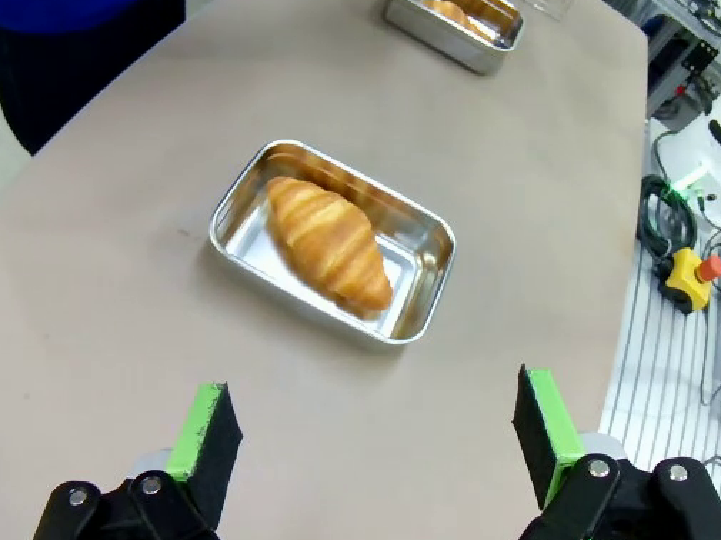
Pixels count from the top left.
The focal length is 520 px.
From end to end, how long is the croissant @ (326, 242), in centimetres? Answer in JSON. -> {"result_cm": 12.4}
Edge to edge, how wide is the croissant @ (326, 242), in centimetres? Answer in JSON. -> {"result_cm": 7.7}
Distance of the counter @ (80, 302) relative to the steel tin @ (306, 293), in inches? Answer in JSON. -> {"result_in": 7.4}
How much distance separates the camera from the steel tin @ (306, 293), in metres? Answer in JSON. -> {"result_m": 0.429}
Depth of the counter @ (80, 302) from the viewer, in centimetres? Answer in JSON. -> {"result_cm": 36.9}
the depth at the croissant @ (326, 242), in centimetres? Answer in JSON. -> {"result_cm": 41.5}
